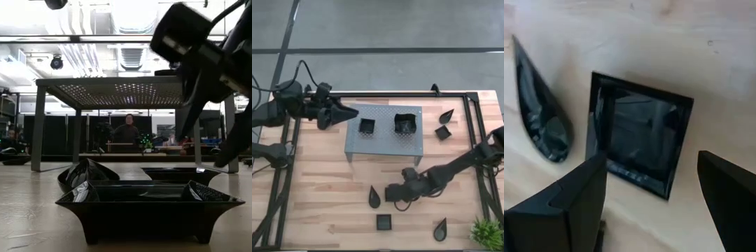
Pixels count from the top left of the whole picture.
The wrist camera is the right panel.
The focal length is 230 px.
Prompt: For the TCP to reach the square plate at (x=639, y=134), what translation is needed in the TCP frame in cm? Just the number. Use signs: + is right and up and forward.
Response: -0.8, +0.1, +3.0

